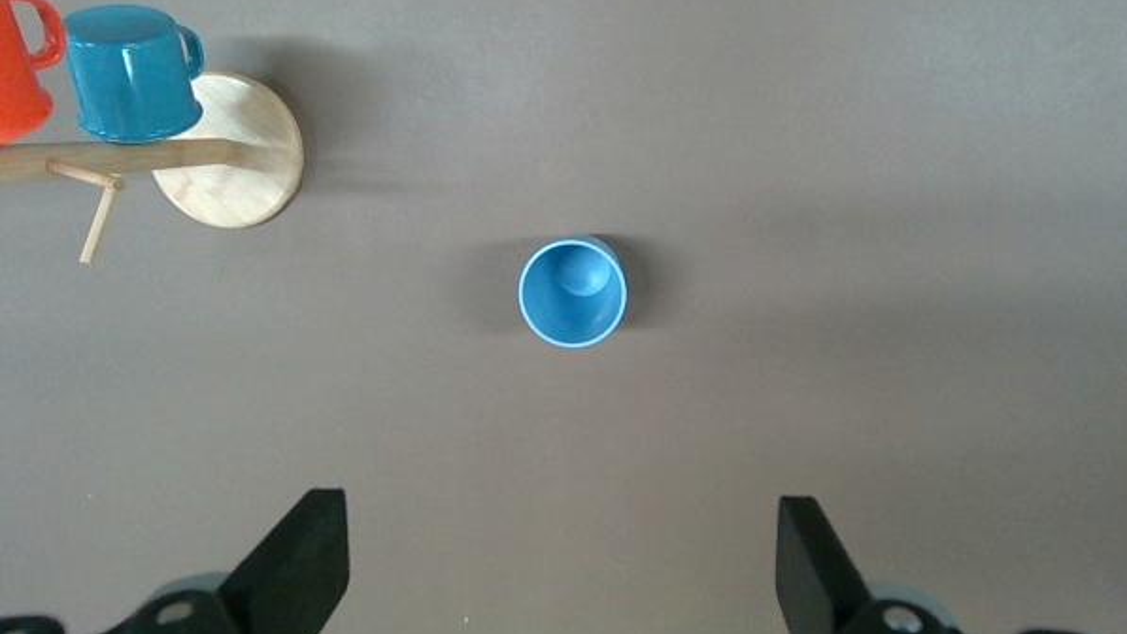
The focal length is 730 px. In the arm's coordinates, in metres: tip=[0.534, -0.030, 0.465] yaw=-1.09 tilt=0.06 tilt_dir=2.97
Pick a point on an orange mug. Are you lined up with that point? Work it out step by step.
Orange mug: at (27, 102)
Spot straight below the gripper: (615, 268)
Gap right in the picture ~ -0.292 m
Gap up in the picture ~ 0.122 m
Picture right, in the arm's axes = (cos(yaw), sin(yaw)) = (cos(-1.09), sin(-1.09)) = (0.462, -0.887)
Picture up, in the arm's axes = (-sin(yaw), cos(yaw)) = (0.887, 0.462)
Move = gap right * picture right + gap up * picture up = -0.292 * (0.462, -0.887) + 0.122 * (0.887, 0.462) = (-0.027, 0.315) m
Target = tip + move = (0.534, -0.030) + (-0.027, 0.315) = (0.507, 0.285) m
Distance to move = sqrt((-0.027)**2 + 0.315**2) = 0.316 m
Lined up (within 0.02 m)? 0.316 >= 0.02, so no
